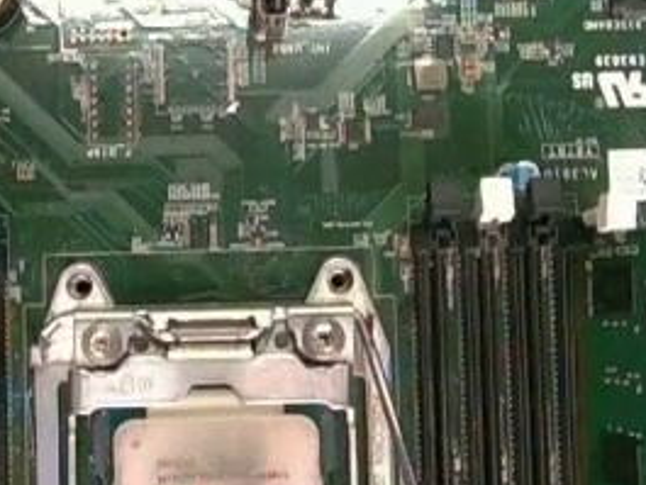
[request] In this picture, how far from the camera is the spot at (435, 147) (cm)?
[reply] 21.7 cm
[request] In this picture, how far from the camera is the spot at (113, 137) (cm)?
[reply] 20.7 cm
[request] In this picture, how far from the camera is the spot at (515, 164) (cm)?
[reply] 21.2 cm
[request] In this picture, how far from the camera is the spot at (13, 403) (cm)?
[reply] 19.8 cm
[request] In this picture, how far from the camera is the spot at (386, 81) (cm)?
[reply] 21.7 cm
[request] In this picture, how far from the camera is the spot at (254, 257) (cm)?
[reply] 20.9 cm
